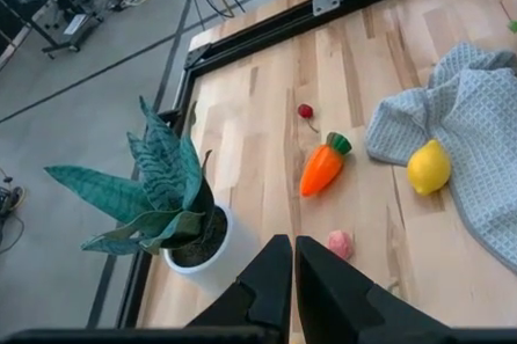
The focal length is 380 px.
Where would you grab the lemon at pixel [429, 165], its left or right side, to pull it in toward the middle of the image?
Left

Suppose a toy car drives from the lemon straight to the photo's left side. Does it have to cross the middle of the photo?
Yes

